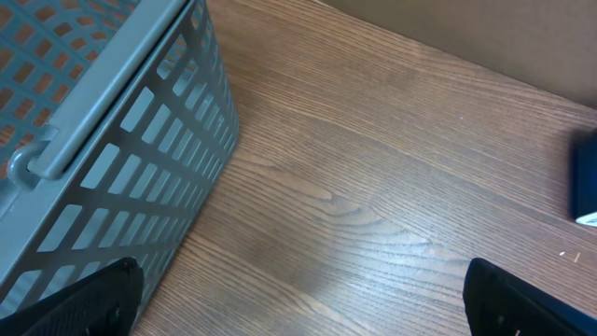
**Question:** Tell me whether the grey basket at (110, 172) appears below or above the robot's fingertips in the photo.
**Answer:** The grey basket at (110, 172) appears above the robot's fingertips in the photo.

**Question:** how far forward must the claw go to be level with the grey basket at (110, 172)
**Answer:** The grey basket at (110, 172) lies ahead of the gripper tips, along the gripper axis, by 7.4 centimetres.

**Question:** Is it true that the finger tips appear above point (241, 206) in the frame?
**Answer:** No.

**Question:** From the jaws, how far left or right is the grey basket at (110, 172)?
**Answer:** The side offset from the fingertips to the grey basket at (110, 172) works out to 10.2 centimetres left.

